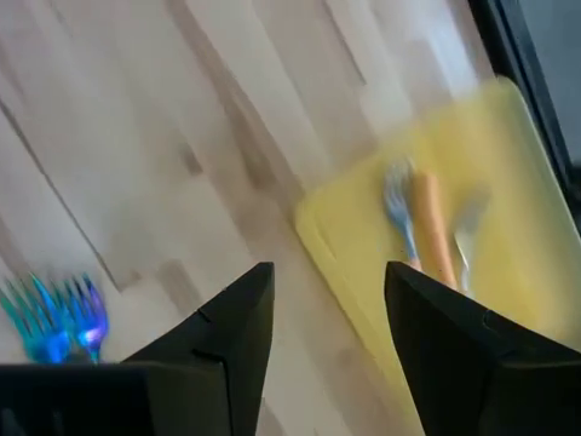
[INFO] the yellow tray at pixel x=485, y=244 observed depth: 36.2 centimetres
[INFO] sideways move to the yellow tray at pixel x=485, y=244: 15.8 centimetres to the right
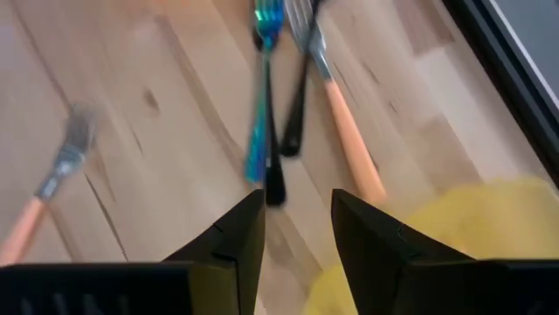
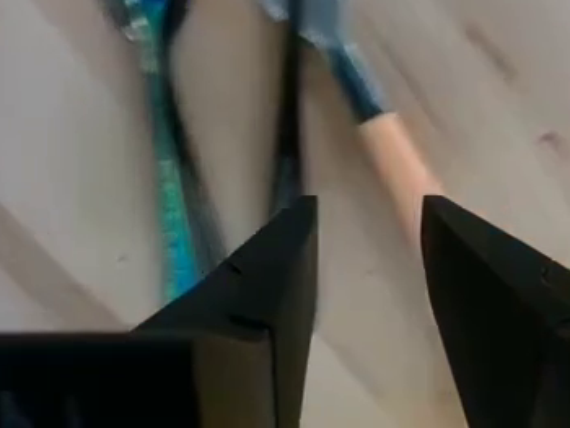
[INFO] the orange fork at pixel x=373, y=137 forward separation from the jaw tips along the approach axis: 5.2 centimetres
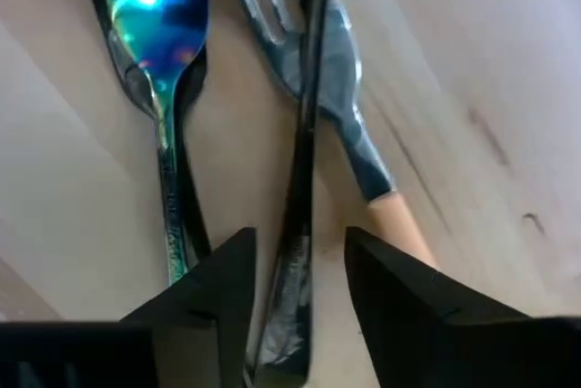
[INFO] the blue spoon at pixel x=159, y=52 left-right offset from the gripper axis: 3.9 centimetres to the left
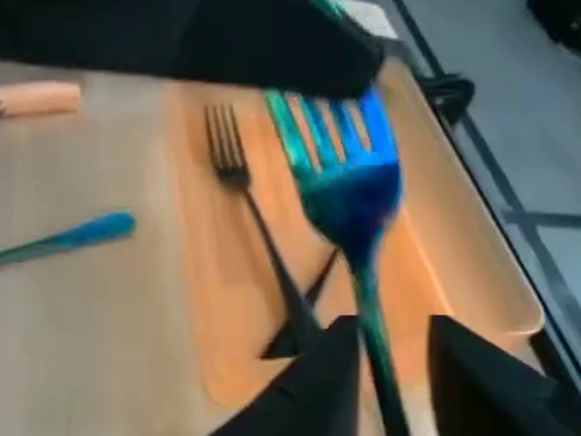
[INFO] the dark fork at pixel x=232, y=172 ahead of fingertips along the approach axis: 28.6 centimetres
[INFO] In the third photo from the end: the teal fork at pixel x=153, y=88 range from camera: 14.9 centimetres
